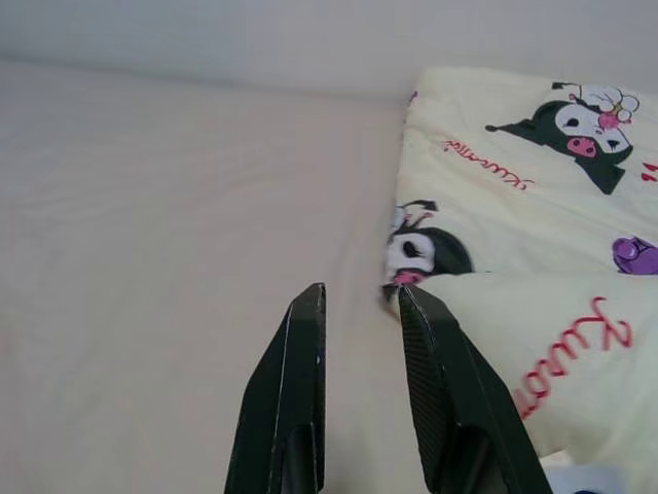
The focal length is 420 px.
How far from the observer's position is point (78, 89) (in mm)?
869

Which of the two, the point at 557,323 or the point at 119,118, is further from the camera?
the point at 119,118

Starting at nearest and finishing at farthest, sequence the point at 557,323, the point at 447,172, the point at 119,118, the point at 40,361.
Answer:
1. the point at 557,323
2. the point at 40,361
3. the point at 447,172
4. the point at 119,118

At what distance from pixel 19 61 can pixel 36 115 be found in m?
0.273

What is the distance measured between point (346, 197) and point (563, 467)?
1.385 ft

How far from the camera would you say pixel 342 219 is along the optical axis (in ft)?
1.928

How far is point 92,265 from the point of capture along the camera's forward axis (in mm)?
521

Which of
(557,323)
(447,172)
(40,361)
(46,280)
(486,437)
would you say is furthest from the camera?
(447,172)

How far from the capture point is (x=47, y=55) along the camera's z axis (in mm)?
943

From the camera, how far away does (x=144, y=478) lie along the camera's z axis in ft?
1.167

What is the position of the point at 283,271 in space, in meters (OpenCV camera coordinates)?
(-0.060, 0.036, 0.517)

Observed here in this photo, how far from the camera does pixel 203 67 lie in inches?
35.08

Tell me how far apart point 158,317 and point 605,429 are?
43.8 centimetres

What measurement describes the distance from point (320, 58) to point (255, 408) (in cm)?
86.8

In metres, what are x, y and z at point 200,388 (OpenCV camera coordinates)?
(-0.130, 0.146, 0.411)

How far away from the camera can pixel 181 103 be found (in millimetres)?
834

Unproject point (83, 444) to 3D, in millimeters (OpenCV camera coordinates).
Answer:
(-227, 184, 375)

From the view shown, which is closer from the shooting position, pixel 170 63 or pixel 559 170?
pixel 559 170

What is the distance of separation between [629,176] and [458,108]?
28.2 cm

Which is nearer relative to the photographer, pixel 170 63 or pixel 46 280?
pixel 46 280

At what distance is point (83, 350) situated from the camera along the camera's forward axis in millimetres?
439

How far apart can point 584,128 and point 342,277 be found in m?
0.482

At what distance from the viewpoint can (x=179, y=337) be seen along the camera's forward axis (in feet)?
1.479
